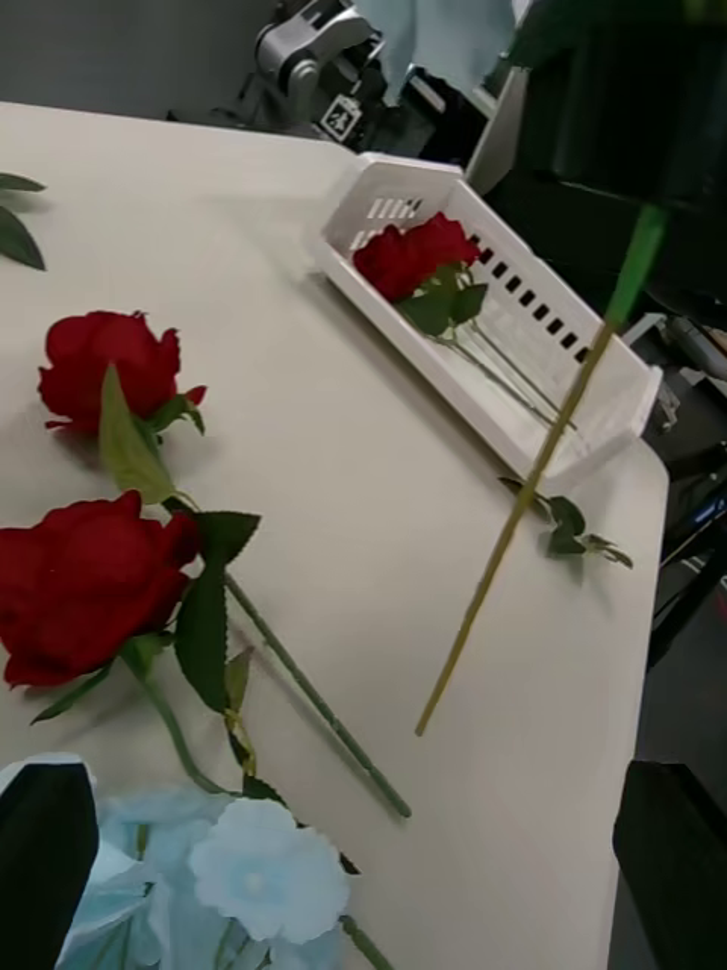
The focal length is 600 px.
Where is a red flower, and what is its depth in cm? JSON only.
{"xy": [67, 594], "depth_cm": 22.2}
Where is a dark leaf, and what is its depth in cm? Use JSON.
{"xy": [67, 702], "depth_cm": 22.9}
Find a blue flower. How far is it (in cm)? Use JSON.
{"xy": [261, 867], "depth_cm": 17.9}
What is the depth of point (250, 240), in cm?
58.0
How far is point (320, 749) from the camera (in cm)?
30.4
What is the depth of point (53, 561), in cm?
22.2
